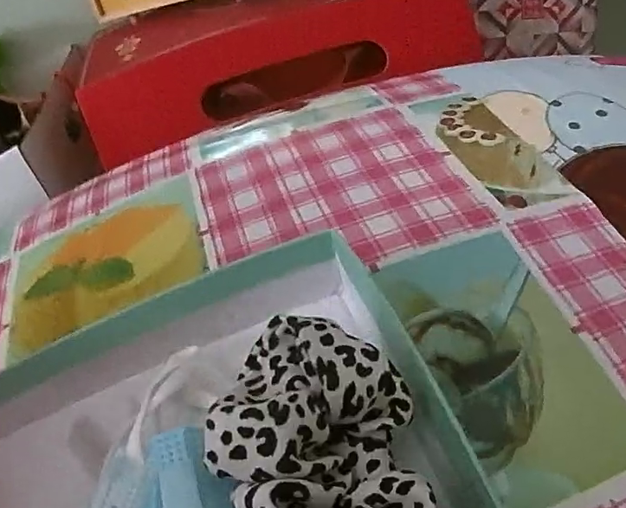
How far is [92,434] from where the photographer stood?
182 millimetres

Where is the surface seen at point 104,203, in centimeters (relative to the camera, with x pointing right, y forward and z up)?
(-12.4, 30.5, 3.6)

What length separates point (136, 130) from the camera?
1.315 feet

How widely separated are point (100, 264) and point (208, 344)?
0.101 meters

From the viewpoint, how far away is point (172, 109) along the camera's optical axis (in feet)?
1.322

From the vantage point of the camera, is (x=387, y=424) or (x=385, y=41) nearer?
(x=387, y=424)

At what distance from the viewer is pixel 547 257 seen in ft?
0.673

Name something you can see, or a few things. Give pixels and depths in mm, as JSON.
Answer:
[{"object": "black-and-white leopard-print fabric scrunchie", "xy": [321, 448], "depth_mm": 123}]

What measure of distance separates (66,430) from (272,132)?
0.204 meters

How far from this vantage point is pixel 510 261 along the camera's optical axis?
8.14 inches

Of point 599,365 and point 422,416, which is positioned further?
point 599,365

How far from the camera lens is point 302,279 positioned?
198mm

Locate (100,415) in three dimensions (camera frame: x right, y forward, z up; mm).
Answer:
(-83, 188, -58)

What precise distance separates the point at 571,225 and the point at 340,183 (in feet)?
0.365

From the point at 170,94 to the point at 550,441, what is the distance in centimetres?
36.4

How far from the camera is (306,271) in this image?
0.198 metres

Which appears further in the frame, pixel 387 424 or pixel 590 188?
pixel 590 188

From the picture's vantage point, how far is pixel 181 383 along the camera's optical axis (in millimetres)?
180
